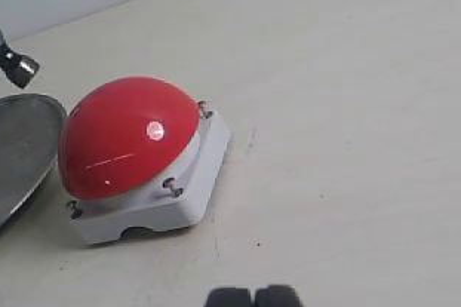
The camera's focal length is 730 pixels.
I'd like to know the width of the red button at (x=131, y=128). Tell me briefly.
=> To fit around the red button at (x=131, y=128), the fingers should spread 8.7 centimetres.
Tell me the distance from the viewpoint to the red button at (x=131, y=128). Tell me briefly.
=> The distance between the lens and the red button at (x=131, y=128) is 41.0 centimetres.
